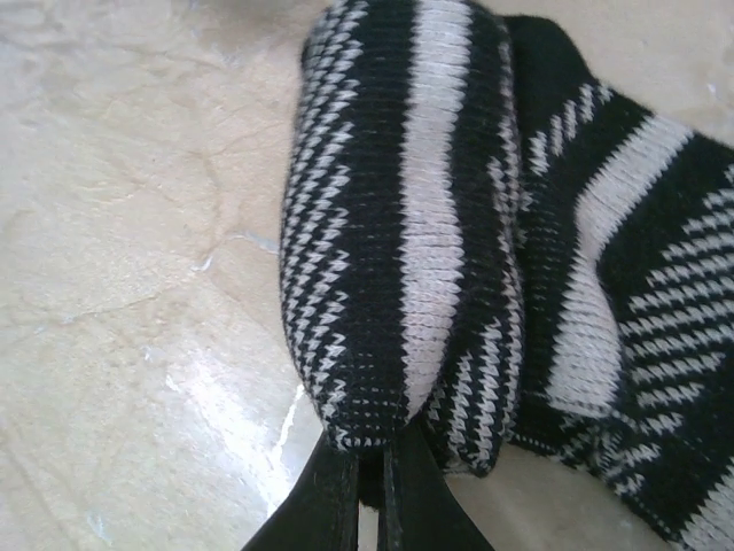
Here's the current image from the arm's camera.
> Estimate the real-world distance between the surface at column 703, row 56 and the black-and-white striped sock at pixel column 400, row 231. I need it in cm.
Around 10.0 centimetres
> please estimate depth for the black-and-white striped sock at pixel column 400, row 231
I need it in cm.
Around 7.7 centimetres
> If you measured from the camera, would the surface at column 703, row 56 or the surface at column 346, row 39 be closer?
The surface at column 346, row 39
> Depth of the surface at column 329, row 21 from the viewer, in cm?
Around 8.6 centimetres
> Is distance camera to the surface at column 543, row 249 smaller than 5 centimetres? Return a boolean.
False
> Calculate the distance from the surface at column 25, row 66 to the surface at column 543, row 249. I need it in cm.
Around 19.9 centimetres
